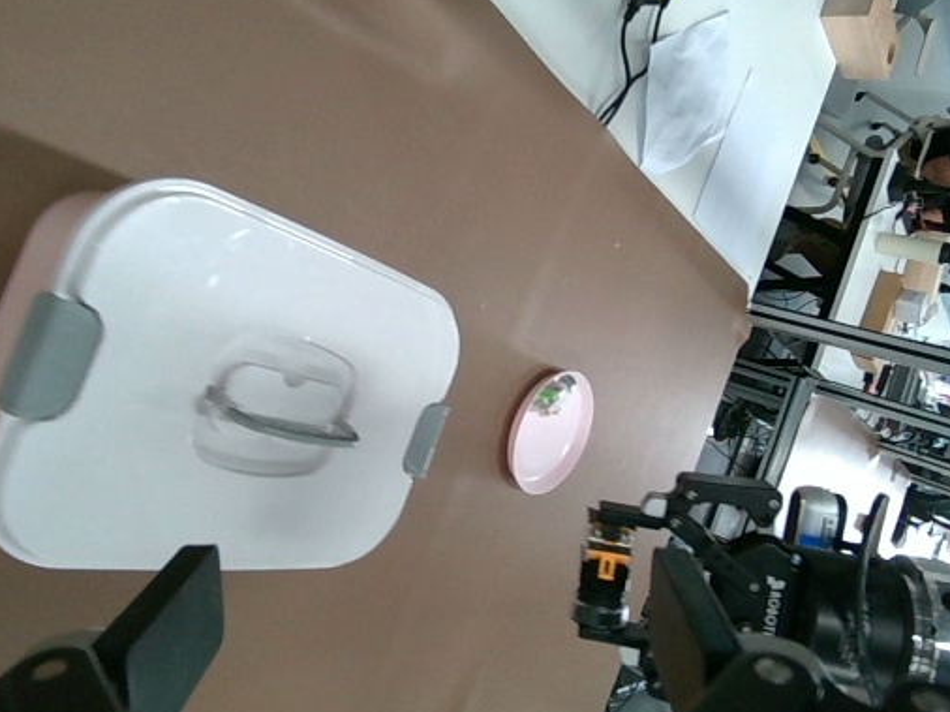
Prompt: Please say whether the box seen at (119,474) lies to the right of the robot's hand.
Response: no

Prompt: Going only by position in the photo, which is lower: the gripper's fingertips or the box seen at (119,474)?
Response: the gripper's fingertips

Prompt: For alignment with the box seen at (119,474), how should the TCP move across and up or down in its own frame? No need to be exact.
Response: left 20 cm / down 5 cm

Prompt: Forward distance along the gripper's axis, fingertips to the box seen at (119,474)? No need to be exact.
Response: approx. 25 cm

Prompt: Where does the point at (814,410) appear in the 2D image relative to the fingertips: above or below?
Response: above

